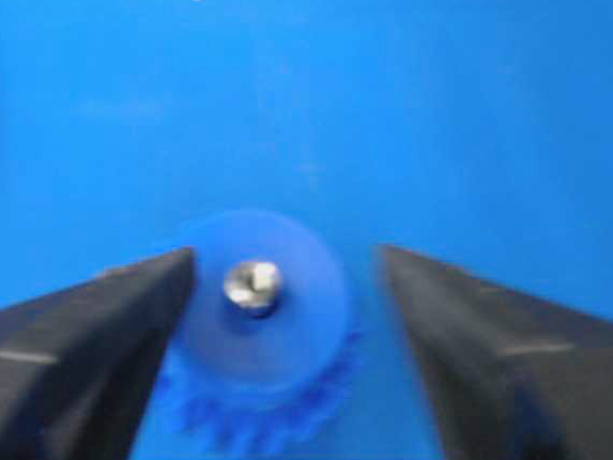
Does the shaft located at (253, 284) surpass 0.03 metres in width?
no
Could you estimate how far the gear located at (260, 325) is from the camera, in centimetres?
Looks like 16.5 centimetres.
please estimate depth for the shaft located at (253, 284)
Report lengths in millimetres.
Estimated at 162 millimetres.
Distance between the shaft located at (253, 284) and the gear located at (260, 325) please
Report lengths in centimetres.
My estimate is 1.1 centimetres.
